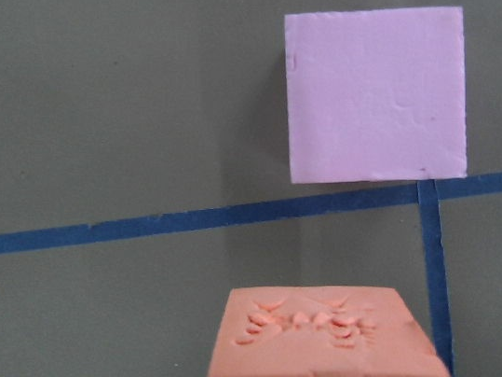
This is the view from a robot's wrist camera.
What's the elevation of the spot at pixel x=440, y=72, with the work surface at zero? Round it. 0.06 metres
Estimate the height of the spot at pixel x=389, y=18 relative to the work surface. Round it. 0.06 metres
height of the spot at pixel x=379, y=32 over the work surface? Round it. 0.06 metres
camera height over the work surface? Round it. 0.21 metres
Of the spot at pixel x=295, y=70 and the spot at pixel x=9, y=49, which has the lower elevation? the spot at pixel x=9, y=49
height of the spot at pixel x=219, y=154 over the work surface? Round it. 0.00 metres
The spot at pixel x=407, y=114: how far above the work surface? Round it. 0.06 metres
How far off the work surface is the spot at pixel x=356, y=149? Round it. 0.06 metres
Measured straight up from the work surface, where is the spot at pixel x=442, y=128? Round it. 0.06 metres
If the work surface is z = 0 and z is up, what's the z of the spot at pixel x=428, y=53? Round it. 0.06 metres
